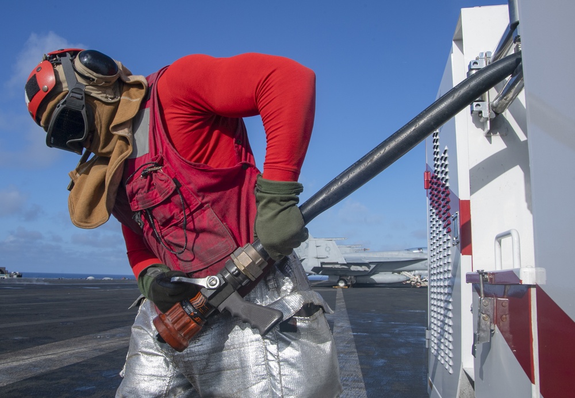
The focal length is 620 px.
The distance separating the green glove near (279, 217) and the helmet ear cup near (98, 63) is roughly 55 cm.
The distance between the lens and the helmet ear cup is 142 cm.
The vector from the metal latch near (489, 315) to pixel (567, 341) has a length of 32 cm.
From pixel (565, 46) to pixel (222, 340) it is 93 cm.
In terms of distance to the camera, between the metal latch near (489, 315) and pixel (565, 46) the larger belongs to the metal latch near (489, 315).
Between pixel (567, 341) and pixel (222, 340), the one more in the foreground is pixel (567, 341).
